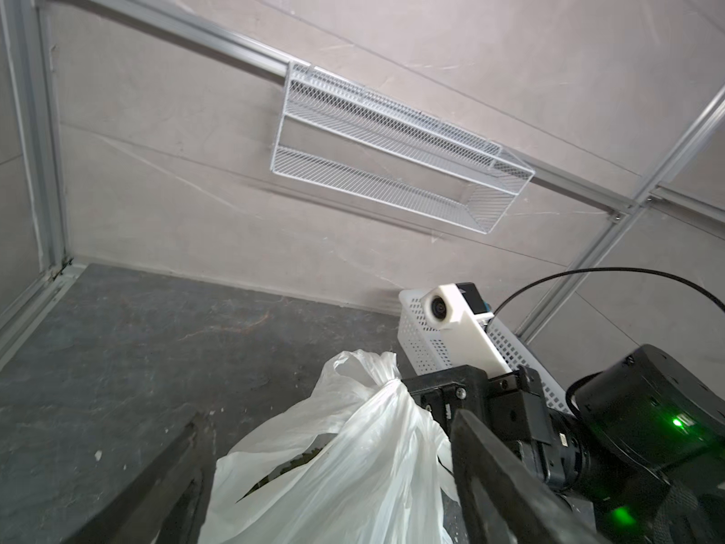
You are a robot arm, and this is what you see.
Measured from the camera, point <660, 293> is 756mm away.
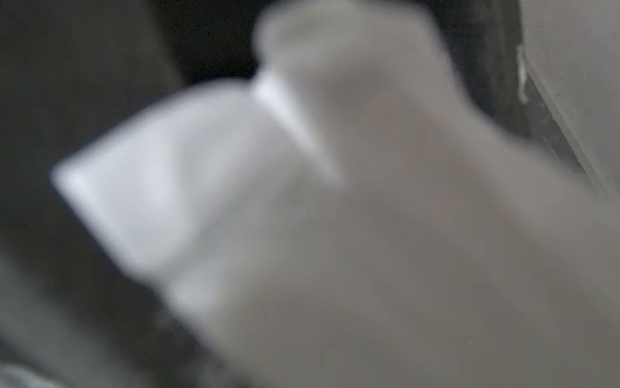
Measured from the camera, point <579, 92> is 486mm away.
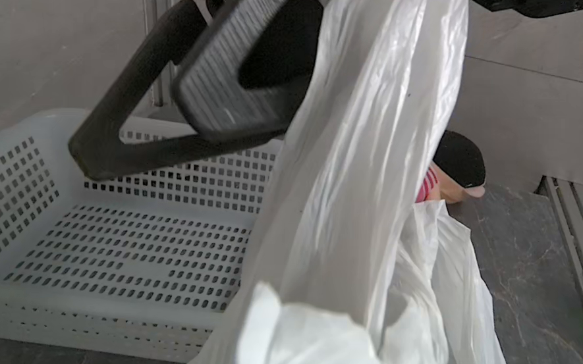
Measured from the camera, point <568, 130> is 691mm away.
